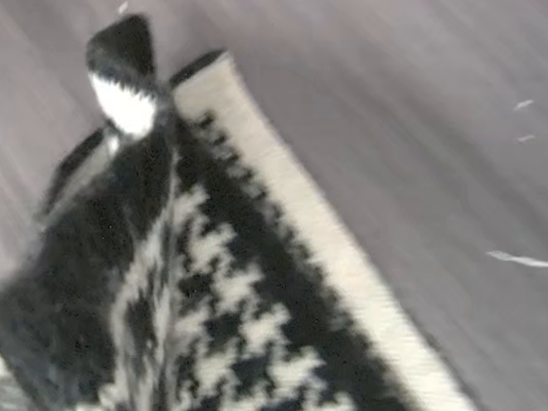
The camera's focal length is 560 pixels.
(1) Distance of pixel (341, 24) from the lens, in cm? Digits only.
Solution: 25
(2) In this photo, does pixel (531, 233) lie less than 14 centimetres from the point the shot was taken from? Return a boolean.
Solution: false
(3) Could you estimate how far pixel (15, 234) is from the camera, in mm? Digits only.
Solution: 242
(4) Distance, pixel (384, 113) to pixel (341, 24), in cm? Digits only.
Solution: 4
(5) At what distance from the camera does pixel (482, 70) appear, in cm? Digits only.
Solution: 25
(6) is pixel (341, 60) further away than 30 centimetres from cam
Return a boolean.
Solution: false
